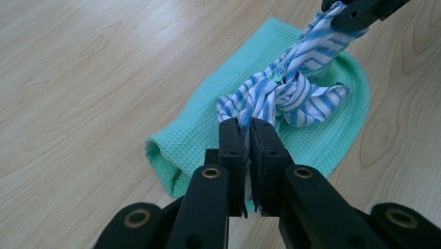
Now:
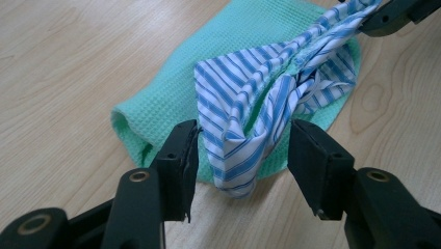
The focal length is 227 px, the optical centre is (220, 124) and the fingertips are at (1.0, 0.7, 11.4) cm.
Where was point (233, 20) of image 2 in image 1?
[253, 56]
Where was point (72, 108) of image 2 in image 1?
[104, 133]
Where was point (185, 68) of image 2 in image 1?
[209, 103]
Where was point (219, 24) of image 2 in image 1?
[238, 61]
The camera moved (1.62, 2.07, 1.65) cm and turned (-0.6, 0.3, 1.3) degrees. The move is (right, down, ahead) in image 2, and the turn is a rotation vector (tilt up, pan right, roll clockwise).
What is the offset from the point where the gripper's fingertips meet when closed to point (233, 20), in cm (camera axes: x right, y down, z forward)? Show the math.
Same point in image 1: (253, 56)
Lens distortion: small
With the camera's turn undone = (253, 56) rotated by (0.6, -0.3, -1.3) degrees = (250, 53)
Disparity in y = 53 - 20 = 33 px
Pixels from centre = 53 - 124 = -71 px
Depth = (focal length × move down - pixels from centre × move ahead) / disparity = (227 × 2.07 - (-71) × 1.65) / 33 = (469.89 - (-117.15)) / 33 = 587.04 / 33 = 17.8 cm
Right of the camera = (x - centre x) × depth / focal length = (233 - 220) × 17.8 / 227 = 1.0 cm
Down from the camera = (y - centre y) × depth / focal length = (20 - 124) × 17.8 / 227 = -8.2 cm
From the fingertips = (right, down, depth) - fingertips = (1.0, -8.2, 17.8) - (1.0, 0.7, 11.4) = (0.0, -8.9, 6.4) cm
Would the fingertips close on that exact spot? no
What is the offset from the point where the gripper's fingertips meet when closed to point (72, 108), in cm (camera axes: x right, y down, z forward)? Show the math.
Same point in image 1: (104, 133)
Lens distortion: small
With the camera's turn undone = (104, 133) rotated by (0.6, -0.3, -1.3) degrees = (103, 133)
Disparity in x = 103 - 72 = 31 px
Pixels from centre = 103 - 220 = -117 px
Depth = (focal length × move right - pixels from centre × move ahead) / disparity = (227 × 1.62 - (-117) × 1.65) / 31 = (367.74 - (-193.05)) / 31 = 560.79 / 31 = 18.1 cm
Right of the camera ≈ -12.0 cm
Down from the camera ≈ -1.3 cm
From the fingertips = (right, down, depth) - fingertips = (-12.0, -1.3, 18.1) - (1.0, 0.7, 11.4) = (-13.0, -2.0, 6.7) cm
Would the fingertips close on that exact spot? no
